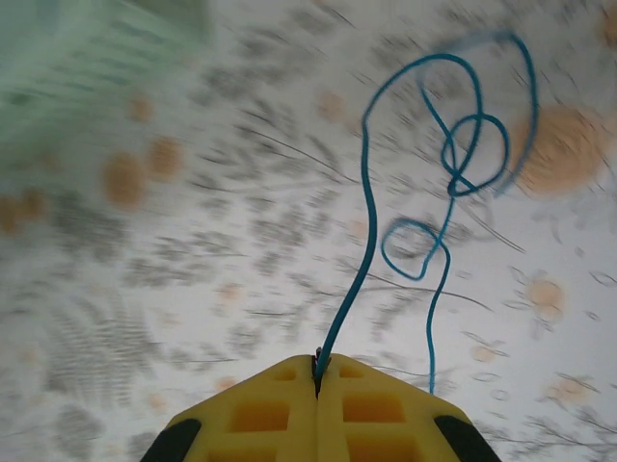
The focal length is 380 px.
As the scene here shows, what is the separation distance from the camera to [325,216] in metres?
0.21

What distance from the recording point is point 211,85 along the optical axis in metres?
0.23

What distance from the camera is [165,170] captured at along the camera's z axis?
0.25 metres

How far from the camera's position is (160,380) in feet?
0.92

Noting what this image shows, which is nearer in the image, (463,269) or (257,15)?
(463,269)

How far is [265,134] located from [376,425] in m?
0.18

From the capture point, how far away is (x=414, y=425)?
0.06 metres

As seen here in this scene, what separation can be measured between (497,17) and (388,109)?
60mm

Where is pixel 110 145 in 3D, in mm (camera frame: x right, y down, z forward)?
(-142, -60, 265)

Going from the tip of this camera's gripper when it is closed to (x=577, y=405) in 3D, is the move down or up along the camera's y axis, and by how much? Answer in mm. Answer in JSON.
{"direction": "down", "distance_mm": 47}

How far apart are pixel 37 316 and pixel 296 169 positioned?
0.28 meters

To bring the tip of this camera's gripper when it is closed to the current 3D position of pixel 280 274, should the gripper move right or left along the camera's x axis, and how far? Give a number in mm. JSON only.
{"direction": "left", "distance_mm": 20}

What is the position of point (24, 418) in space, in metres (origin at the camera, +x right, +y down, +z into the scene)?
(-0.278, 0.182, 0.361)

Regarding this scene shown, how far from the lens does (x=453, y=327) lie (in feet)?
0.63

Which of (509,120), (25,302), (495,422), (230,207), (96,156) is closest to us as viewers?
(509,120)

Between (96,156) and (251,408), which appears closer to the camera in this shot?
(251,408)

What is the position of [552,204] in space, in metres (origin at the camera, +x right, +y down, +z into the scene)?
(0.109, -0.012, 0.168)

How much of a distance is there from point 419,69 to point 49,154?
0.918ft

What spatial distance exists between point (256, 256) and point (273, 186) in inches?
1.77

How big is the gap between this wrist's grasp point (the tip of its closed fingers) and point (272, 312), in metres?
0.14

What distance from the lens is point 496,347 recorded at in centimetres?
18.7

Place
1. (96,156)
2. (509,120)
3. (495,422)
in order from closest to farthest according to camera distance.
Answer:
(509,120) → (495,422) → (96,156)

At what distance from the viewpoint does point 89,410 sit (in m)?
0.32

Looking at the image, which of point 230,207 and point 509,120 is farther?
point 230,207

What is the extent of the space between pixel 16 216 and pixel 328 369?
0.35m

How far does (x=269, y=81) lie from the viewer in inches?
8.32

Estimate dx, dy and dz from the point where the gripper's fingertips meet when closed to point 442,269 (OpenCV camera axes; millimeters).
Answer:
(65, -16, 98)
